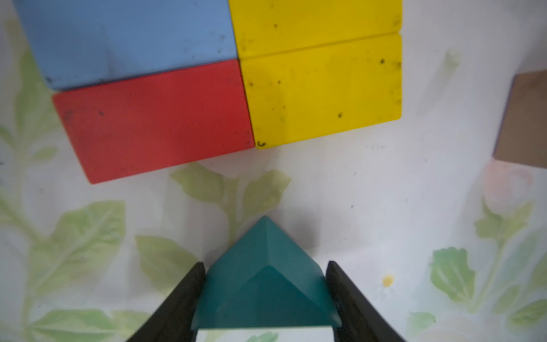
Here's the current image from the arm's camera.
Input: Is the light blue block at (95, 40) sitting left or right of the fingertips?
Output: Left.
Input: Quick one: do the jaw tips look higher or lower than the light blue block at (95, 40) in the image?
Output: Lower.
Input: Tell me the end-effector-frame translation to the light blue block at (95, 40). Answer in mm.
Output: Left by 54mm, up by 94mm, forward by 8mm.
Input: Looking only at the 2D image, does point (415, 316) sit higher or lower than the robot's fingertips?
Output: Lower.
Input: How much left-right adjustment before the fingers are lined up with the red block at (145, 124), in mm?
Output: Left by 43mm.
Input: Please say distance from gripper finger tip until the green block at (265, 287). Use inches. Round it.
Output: 1in.
